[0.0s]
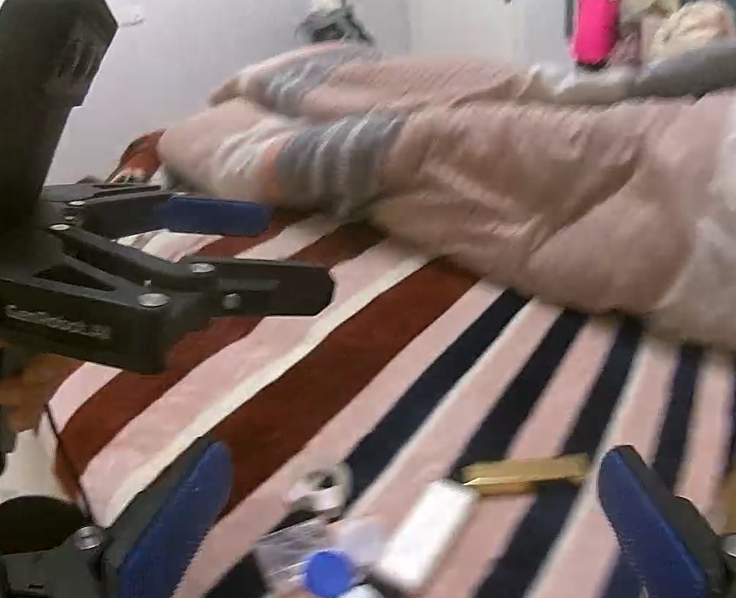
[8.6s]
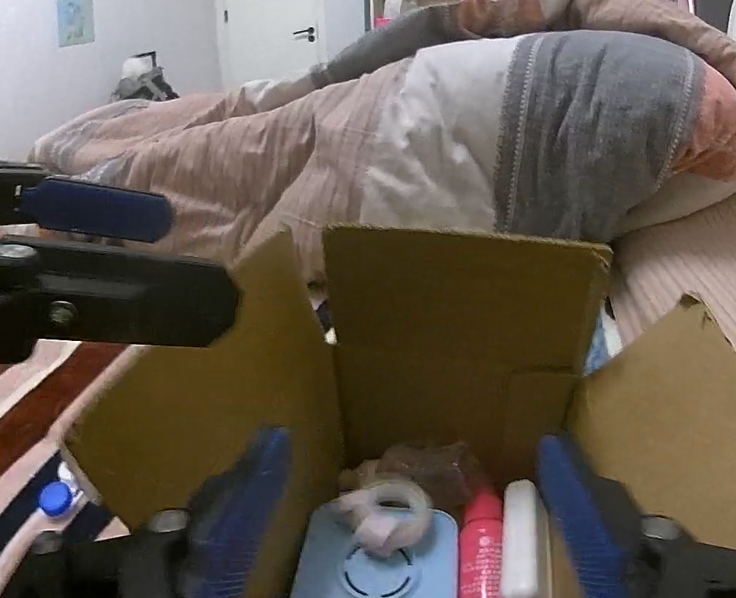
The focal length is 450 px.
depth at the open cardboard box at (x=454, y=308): 8.2 in
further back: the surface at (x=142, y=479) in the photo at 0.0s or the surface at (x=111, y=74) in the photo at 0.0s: The surface at (x=111, y=74) in the photo at 0.0s
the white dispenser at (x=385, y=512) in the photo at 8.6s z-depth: 8.5 in
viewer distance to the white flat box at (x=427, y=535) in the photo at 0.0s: 10.4 in
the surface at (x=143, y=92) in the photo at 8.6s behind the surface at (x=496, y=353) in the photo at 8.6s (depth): 76.3 in
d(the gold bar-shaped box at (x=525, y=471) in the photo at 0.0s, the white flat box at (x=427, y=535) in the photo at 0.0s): 3.4 in
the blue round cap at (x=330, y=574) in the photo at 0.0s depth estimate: 9.2 in
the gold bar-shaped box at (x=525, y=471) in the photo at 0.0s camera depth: 11.6 in
